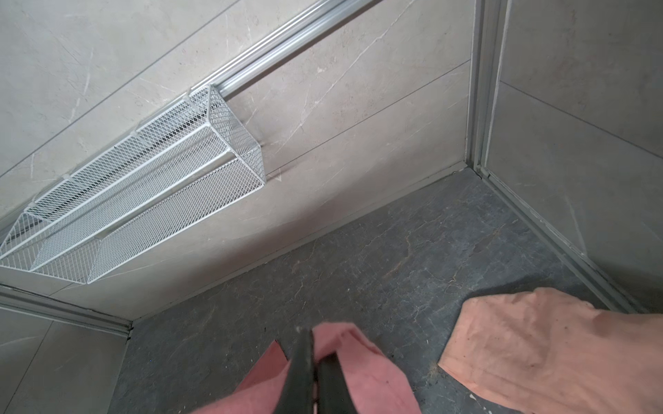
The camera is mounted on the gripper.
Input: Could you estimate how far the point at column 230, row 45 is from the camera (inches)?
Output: Depth: 13.4 inches.
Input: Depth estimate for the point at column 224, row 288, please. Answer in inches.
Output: Somewhere near 26.9 inches.
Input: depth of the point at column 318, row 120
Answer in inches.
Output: Around 17.9 inches.
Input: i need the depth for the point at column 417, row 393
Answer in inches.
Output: 15.0 inches.
